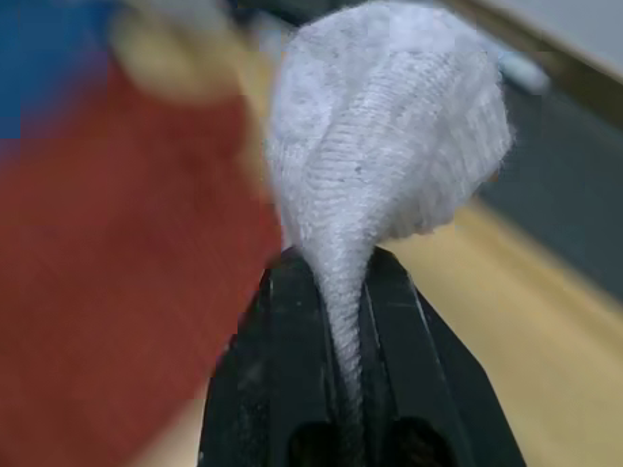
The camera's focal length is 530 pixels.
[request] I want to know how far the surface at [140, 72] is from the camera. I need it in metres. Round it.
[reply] Roughly 0.26 meters.
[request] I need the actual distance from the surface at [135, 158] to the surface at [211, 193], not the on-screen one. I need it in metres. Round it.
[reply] Roughly 0.04 meters.
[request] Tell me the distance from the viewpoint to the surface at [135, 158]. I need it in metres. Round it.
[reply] Roughly 0.24 meters.
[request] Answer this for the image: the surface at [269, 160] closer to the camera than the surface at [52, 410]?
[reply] Yes.
